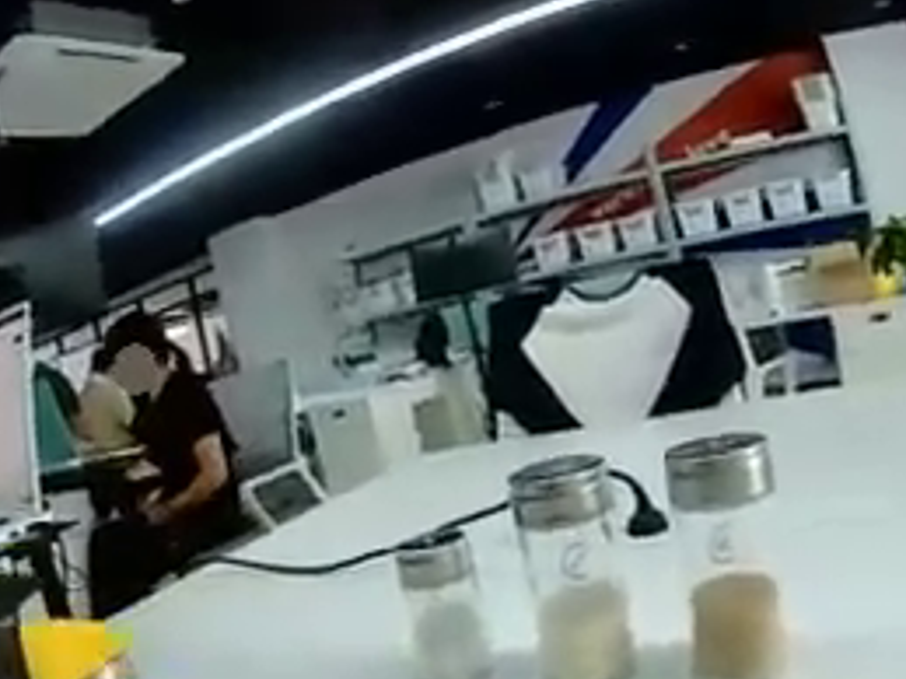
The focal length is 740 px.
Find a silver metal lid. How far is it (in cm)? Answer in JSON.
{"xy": [725, 470], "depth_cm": 32.2}
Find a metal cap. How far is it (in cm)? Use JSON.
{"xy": [428, 561], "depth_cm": 41.4}
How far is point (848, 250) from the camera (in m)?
2.567
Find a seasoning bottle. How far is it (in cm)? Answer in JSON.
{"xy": [585, 638], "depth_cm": 37.4}
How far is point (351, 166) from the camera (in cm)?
559.3
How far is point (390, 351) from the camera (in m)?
5.668
